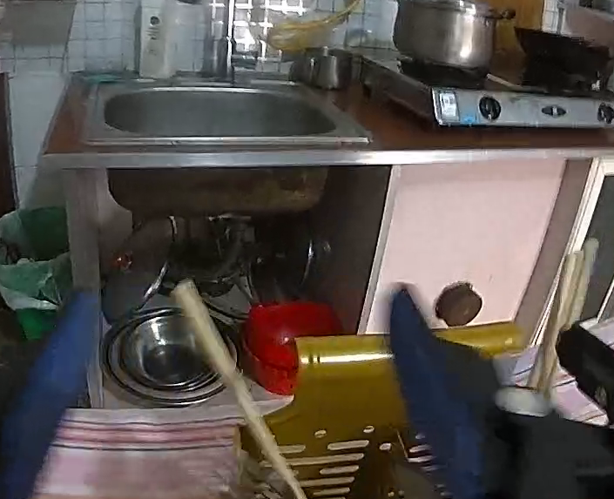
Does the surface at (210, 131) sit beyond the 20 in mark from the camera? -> Yes
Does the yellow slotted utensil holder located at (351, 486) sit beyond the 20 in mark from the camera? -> No
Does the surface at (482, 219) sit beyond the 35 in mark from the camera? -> Yes
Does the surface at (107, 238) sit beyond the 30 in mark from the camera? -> Yes
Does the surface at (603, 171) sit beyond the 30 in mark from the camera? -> Yes
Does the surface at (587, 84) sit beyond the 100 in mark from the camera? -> No
